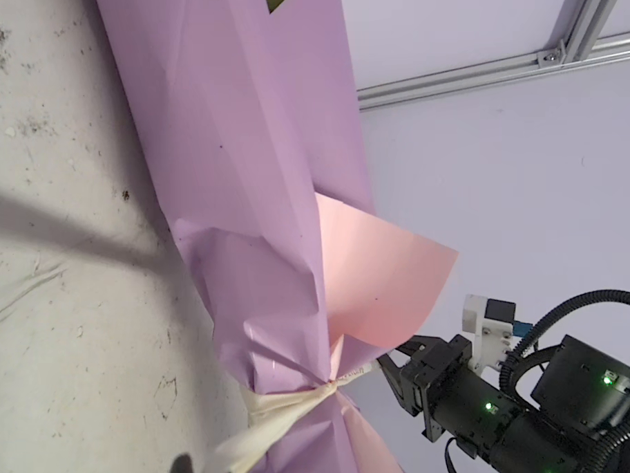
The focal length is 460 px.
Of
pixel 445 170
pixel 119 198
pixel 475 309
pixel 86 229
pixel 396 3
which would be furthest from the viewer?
pixel 445 170

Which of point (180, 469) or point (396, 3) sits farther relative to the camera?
point (396, 3)

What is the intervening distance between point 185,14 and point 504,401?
0.42 m

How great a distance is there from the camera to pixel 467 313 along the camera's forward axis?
21.22 inches

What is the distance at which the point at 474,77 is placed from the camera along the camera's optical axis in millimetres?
882

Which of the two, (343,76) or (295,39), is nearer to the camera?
(295,39)

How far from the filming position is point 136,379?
227 mm

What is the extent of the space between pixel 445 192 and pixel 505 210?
0.301ft

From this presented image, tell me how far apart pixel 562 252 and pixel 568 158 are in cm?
14.2

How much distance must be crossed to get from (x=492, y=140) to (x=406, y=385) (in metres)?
0.53

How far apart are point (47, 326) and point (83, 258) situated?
34 mm

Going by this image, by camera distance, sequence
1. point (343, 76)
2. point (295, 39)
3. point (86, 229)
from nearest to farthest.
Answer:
point (86, 229) < point (295, 39) < point (343, 76)

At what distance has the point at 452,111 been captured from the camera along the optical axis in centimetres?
89.6

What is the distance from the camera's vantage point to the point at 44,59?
0.18 m

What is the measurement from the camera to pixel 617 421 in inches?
16.69

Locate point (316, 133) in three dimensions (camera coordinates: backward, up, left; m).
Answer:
(-0.272, 0.055, 0.002)

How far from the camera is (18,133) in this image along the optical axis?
160mm

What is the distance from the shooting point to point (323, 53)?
267mm

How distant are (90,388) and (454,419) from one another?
0.37m

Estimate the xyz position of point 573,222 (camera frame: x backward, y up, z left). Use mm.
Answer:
(-834, 23, -378)

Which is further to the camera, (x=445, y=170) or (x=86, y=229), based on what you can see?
(x=445, y=170)

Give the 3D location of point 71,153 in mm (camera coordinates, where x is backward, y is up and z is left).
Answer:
(-190, 35, 109)

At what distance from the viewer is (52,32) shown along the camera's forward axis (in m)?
0.18
